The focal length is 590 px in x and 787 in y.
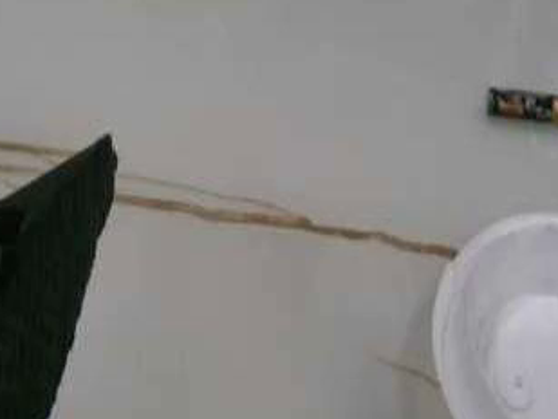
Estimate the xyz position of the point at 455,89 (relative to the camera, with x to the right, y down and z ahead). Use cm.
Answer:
(8.6, -4.4, 27.8)

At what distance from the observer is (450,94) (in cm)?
27.6

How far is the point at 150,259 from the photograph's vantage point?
22.7 centimetres

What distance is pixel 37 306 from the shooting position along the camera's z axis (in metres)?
0.088

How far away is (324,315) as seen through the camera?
0.210 meters

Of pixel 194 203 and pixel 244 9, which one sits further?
pixel 244 9

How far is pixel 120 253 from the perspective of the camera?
0.228m

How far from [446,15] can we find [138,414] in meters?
0.226

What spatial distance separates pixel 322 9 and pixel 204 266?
0.488ft

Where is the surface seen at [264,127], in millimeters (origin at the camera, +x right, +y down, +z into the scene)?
(-6, -28, 267)

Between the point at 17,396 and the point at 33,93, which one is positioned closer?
the point at 17,396

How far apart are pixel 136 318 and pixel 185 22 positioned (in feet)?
0.488

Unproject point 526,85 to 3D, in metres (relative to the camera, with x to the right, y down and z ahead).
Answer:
(0.122, -0.045, 0.279)

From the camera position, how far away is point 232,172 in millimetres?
251

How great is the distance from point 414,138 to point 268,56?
8.4 centimetres

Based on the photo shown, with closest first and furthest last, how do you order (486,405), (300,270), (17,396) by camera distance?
1. (17,396)
2. (486,405)
3. (300,270)

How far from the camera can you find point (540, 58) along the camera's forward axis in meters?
0.290

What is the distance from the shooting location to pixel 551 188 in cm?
24.0

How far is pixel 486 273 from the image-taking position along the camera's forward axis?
0.206 m

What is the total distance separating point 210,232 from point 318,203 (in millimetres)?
45

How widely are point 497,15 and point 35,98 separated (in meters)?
0.244

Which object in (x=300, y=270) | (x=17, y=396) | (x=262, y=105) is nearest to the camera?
(x=17, y=396)

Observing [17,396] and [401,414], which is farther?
[401,414]
